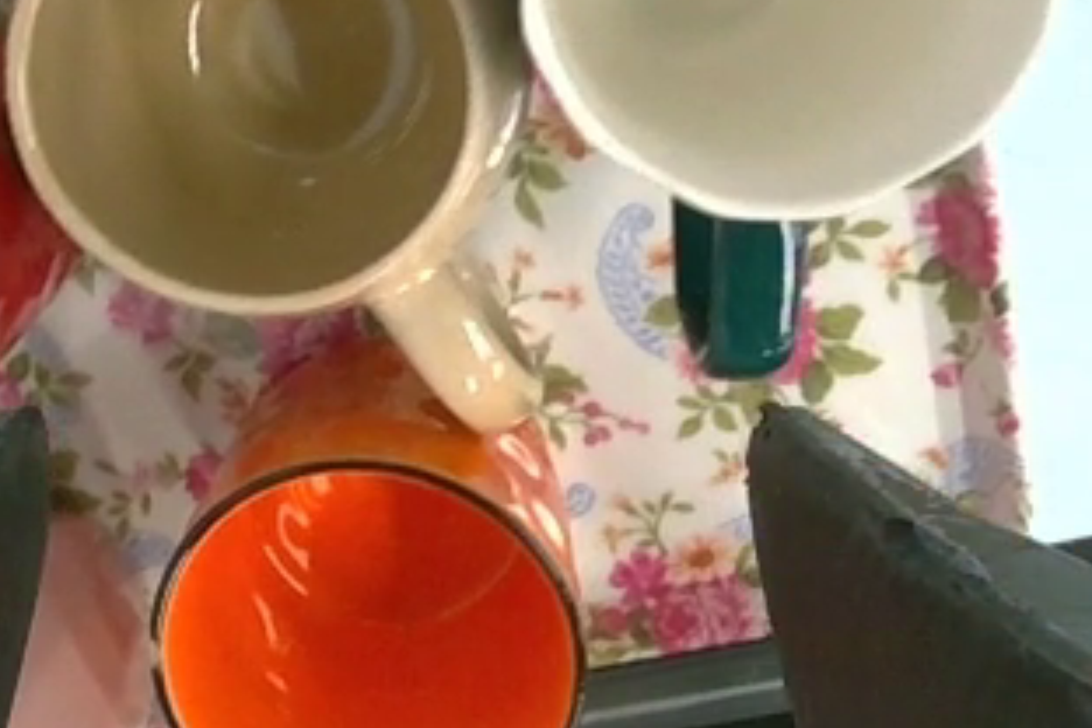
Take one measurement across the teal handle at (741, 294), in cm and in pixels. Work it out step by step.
Physical size: about 2.2 cm
Endpoints: (675, 290), (801, 298)
Size in the image = sqrt((801 - 675)^2 + (298 - 290)^2) = 126 px
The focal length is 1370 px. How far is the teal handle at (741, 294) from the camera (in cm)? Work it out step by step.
Depth = focal length * physical size / size in the image = 1370 * 2.2 / 126 = 23.9 cm
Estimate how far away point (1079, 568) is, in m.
0.097
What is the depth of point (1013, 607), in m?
0.089
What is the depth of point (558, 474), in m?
0.351
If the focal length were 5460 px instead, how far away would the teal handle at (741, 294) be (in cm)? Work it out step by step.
Depth = focal length * physical size / size in the image = 5460 * 2.2 / 126 = 95.3 cm
